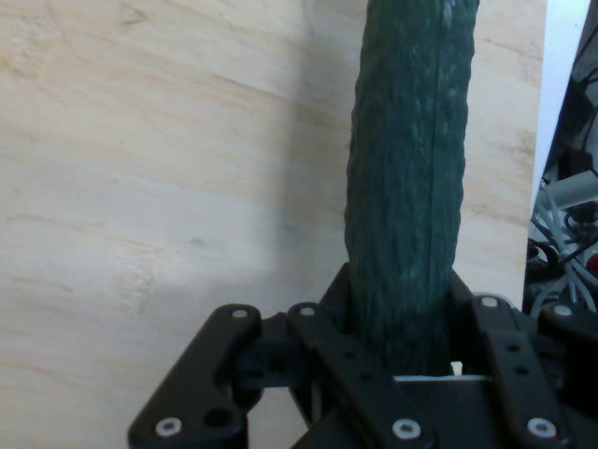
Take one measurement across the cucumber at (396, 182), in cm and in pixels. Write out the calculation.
Real size ≈ 3.4 cm
Edge pixels: (348, 178), (462, 188)
Size in pixels = √((462 − 348)² + (188 − 178)²) = 114 px
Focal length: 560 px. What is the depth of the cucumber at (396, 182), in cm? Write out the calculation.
Depth = focal length × real size / size in pixels = 560 × 3.4 / 114 = 16.7 cm
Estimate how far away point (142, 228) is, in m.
0.203
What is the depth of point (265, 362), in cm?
14.5
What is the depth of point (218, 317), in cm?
14.8
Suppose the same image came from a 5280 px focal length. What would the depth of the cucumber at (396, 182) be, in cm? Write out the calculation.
Depth = focal length × real size / size in pixels = 5280 × 3.4 / 114 = 157.5 cm
